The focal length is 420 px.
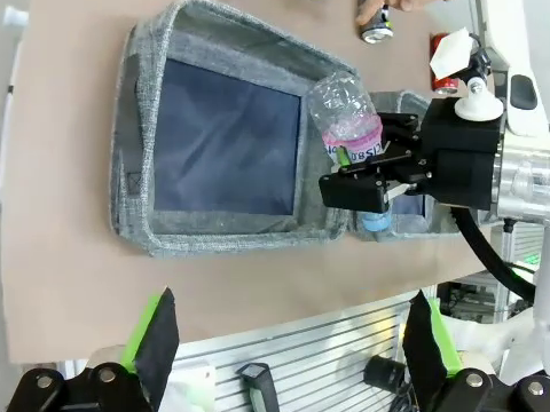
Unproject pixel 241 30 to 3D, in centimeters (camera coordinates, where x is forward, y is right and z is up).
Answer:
(38.7, -3.3, 17.4)

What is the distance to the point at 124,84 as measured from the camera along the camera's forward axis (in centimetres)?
34.8

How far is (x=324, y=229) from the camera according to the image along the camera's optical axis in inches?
20.48

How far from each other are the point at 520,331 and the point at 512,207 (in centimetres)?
81.8

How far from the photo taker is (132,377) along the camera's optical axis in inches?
3.72

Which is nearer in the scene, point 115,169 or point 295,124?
point 115,169

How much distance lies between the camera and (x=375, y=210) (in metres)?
0.334

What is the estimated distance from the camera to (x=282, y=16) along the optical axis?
1.700 feet

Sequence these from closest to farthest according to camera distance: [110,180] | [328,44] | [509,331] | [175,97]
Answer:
[110,180], [175,97], [328,44], [509,331]

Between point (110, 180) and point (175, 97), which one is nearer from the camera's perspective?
point (110, 180)

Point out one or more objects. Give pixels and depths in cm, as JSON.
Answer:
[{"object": "desk", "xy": [73, 93], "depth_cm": 34.5}]

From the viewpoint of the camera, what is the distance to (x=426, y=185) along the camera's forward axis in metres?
0.331

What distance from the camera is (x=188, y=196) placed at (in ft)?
1.426

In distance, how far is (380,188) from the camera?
0.321 meters

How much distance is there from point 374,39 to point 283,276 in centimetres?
40.7

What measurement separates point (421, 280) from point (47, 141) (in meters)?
0.735

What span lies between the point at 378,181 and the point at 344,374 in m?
0.712

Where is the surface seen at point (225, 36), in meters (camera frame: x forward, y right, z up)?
(0.404, -0.051, 0.176)
